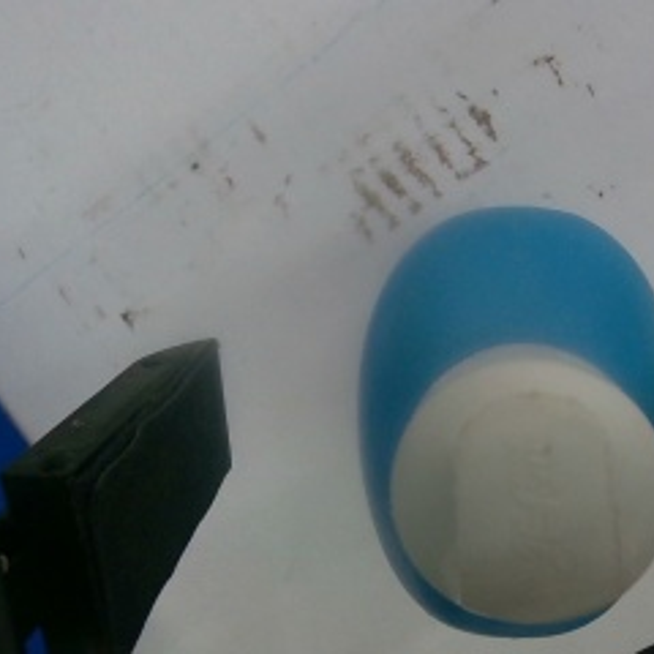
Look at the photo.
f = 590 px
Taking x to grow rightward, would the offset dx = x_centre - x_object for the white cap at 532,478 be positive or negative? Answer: negative
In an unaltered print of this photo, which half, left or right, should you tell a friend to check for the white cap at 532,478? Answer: right
